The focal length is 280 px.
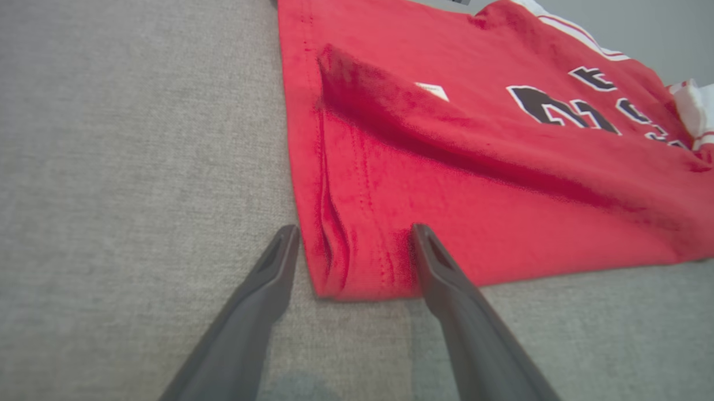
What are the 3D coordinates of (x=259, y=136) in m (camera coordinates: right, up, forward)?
(-0.039, 0.026, 0.114)

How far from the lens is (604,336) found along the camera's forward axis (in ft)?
0.352

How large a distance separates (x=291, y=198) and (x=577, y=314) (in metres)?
0.119

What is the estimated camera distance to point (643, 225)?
132 mm

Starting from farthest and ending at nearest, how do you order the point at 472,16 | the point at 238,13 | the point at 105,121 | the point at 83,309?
the point at 472,16, the point at 238,13, the point at 105,121, the point at 83,309

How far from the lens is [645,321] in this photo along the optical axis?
116 millimetres

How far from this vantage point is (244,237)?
0.303ft

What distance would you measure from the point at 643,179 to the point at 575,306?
89 mm

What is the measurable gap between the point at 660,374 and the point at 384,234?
0.417ft

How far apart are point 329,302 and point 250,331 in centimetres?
2.8

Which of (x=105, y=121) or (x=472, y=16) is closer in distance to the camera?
(x=105, y=121)

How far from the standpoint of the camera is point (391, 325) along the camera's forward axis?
0.296ft

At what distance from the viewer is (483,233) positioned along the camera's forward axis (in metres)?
0.112

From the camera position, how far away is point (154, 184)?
94 mm

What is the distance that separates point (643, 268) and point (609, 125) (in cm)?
10.2

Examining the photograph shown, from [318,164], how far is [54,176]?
86mm

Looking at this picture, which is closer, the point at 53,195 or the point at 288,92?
the point at 53,195

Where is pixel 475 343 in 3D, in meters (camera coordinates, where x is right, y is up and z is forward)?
(0.026, -0.031, 0.062)

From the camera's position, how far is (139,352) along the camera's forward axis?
7.4 centimetres

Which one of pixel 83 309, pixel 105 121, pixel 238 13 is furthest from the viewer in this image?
pixel 238 13

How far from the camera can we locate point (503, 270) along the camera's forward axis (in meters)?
0.106

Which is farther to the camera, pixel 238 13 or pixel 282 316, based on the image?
pixel 238 13

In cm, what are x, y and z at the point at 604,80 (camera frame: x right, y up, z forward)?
(19.2, 9.4, 20.9)
